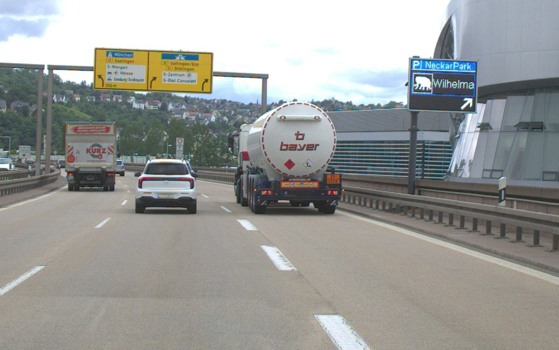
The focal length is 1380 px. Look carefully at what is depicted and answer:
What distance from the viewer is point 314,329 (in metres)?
12.7

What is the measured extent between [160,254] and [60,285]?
604 cm

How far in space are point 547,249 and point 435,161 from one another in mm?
18473

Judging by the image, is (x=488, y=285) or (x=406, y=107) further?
(x=406, y=107)

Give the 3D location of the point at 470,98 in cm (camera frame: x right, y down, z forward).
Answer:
(577, -229, 4188)

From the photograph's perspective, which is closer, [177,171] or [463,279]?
[463,279]

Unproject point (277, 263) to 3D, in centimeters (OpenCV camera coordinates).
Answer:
(-3, 134, 2099)

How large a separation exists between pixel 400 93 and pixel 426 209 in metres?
5.23

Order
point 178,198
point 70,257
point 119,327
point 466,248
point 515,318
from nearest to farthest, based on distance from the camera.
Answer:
point 119,327 < point 515,318 < point 70,257 < point 466,248 < point 178,198

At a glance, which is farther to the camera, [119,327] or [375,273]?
[375,273]

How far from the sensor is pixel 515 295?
16.4 metres

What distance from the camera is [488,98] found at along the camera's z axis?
41.5 metres

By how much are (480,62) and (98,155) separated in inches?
1223

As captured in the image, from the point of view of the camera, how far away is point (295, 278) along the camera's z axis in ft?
59.8

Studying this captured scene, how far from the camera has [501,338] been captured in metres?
12.2

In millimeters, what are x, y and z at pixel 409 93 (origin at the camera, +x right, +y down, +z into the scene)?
(3957, -2443, 41982)

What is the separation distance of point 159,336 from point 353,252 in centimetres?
1185

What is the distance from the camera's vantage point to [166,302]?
15.0 m

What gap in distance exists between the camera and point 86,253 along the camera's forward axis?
22.7 m

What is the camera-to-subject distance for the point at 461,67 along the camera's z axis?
4189 cm

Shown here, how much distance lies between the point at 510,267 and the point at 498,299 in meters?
4.93

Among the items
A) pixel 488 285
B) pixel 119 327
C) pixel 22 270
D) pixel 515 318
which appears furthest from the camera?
pixel 22 270

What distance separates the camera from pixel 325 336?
1225 cm
